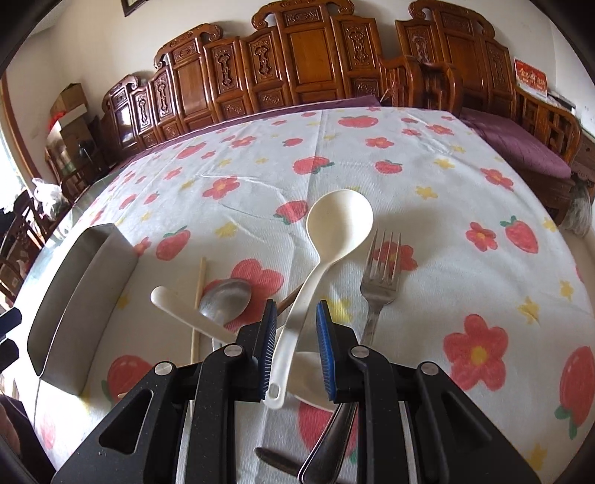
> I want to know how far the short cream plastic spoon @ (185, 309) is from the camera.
13 cm
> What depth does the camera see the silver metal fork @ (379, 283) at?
15 cm
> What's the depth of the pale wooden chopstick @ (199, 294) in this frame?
18 cm
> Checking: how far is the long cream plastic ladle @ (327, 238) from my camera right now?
18 cm
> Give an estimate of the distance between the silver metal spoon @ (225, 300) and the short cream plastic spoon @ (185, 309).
4 cm
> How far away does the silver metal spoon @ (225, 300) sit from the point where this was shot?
17 cm
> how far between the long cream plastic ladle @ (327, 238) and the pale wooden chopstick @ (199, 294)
12 cm
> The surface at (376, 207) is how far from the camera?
21 cm
